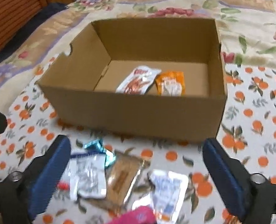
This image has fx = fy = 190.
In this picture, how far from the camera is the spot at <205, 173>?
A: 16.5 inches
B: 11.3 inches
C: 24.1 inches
B
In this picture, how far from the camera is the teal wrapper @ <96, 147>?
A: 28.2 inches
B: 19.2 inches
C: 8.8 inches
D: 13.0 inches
D
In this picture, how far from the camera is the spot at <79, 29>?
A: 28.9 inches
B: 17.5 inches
A
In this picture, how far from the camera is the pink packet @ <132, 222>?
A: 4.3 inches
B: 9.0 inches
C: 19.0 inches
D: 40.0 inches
B
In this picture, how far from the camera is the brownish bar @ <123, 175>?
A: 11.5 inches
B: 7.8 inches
A
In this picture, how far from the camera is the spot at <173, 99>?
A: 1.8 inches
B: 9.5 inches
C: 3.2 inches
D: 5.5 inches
B
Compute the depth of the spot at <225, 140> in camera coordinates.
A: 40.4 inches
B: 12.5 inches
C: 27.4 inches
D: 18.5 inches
B
